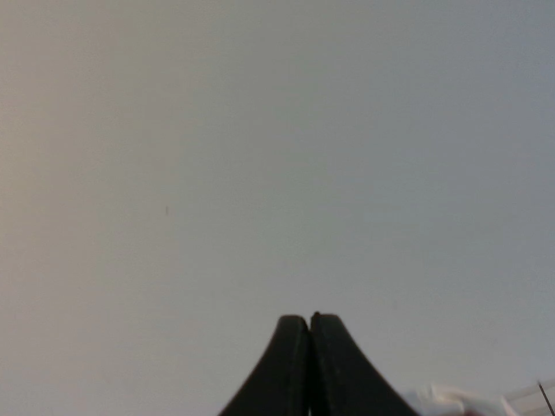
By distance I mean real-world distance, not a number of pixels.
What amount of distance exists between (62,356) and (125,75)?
0.34 meters

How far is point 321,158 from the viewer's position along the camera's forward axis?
53.0 cm

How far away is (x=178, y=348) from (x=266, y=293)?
124 mm

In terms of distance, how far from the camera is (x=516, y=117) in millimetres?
501

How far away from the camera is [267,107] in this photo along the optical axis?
0.52 metres

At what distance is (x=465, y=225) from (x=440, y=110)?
0.12 meters

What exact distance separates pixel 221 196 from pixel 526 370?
0.39 m

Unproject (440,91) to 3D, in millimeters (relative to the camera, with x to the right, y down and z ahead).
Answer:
(157, -112, 504)

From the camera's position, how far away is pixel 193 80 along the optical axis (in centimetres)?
50.2

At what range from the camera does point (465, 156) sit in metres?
0.52

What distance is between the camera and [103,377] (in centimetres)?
61.7

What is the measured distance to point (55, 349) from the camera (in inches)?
24.06

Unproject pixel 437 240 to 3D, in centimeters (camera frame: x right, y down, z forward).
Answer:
(16.5, 3.4, 54.0)

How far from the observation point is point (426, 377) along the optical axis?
59.2cm

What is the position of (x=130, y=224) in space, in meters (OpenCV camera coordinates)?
(-0.157, 0.018, 0.562)

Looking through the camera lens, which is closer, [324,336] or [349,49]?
[324,336]

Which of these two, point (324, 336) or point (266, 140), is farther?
point (266, 140)

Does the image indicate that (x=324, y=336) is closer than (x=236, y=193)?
Yes

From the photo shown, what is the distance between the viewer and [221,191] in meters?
0.55

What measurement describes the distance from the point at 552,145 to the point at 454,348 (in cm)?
23.9

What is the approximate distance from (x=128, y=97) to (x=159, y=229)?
14.2cm
